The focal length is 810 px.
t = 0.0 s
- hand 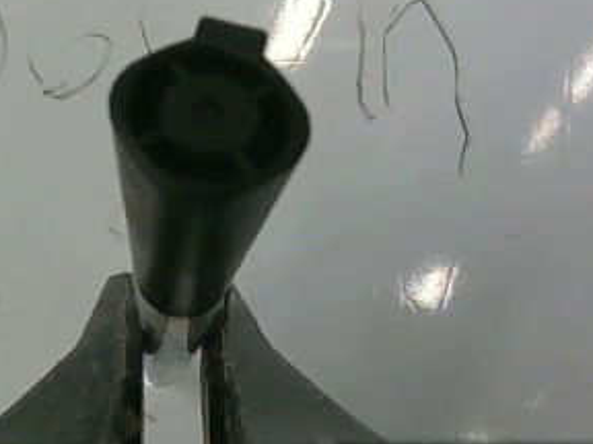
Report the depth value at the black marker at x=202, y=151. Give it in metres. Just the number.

0.057

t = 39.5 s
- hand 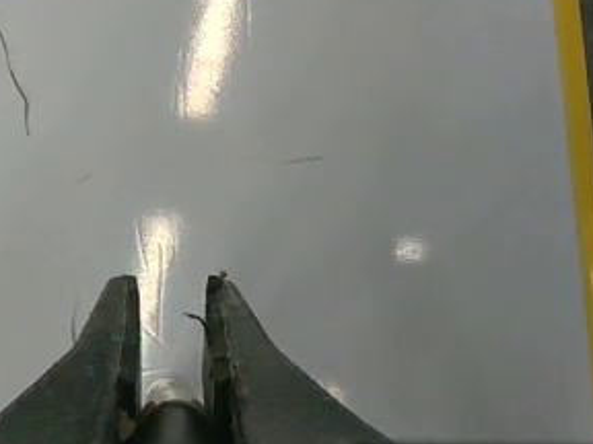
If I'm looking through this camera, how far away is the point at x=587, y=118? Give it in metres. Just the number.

0.206

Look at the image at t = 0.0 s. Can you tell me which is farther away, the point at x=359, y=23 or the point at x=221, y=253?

point at x=359, y=23

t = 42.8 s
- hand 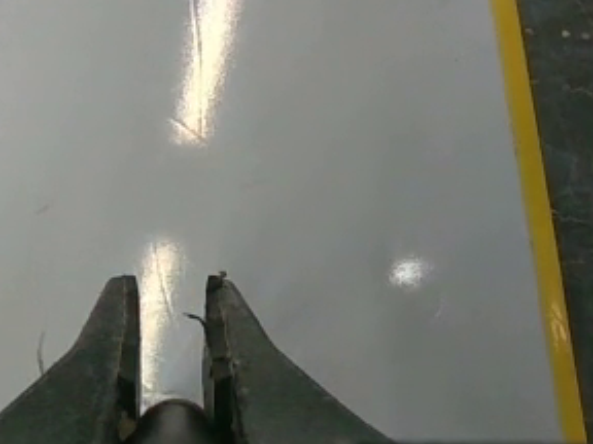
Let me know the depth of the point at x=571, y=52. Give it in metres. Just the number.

0.327

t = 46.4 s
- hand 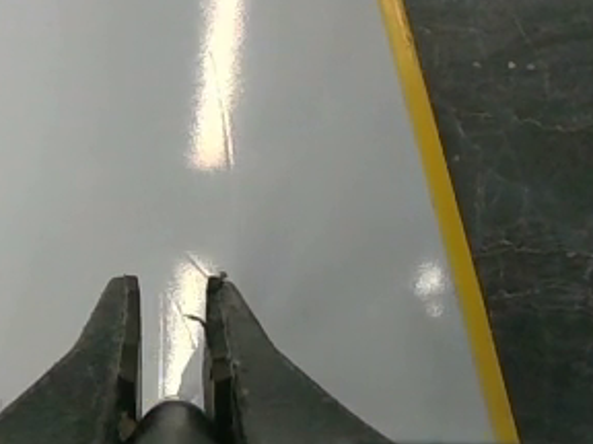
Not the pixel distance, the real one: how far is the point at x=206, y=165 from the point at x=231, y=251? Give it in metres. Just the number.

0.024

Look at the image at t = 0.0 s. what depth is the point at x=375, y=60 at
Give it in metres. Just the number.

0.187

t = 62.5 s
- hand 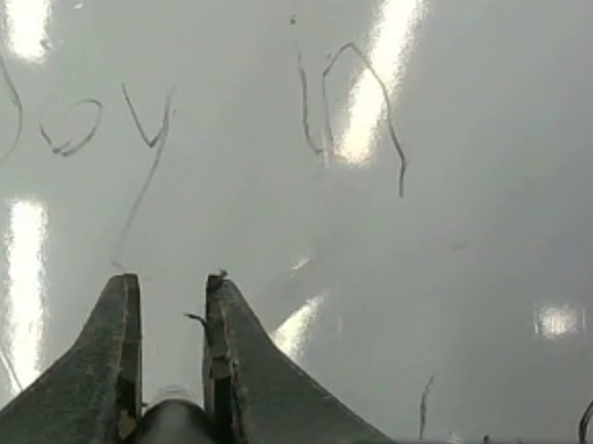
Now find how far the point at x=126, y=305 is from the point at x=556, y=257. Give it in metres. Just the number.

0.123

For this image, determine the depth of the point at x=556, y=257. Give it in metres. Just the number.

0.211

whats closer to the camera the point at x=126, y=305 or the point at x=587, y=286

point at x=126, y=305

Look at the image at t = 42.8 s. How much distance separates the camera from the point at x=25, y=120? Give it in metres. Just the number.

0.212

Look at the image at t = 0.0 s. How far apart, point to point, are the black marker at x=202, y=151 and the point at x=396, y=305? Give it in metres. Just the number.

0.134

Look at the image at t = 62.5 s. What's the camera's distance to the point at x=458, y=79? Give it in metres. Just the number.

0.211

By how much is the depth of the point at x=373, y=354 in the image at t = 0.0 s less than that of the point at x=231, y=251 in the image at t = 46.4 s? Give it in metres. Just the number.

0.029

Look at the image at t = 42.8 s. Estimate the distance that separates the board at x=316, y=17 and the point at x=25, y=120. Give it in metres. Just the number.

0.082

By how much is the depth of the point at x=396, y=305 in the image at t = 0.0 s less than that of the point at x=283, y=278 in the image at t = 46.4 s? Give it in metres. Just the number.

0.031

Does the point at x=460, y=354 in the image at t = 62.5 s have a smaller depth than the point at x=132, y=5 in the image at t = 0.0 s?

no

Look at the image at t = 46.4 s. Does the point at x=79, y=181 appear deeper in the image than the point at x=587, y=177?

no

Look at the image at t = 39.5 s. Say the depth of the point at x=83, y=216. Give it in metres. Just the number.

0.217

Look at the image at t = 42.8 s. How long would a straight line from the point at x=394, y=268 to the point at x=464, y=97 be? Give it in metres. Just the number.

0.046

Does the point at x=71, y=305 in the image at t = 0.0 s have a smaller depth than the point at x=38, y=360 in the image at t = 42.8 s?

yes

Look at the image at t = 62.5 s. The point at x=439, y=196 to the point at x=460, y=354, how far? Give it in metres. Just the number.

0.042

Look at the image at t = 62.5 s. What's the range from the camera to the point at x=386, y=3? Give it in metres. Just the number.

0.213

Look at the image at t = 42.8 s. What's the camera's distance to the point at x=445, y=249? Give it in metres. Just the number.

0.211

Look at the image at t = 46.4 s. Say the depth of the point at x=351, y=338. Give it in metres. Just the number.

0.217

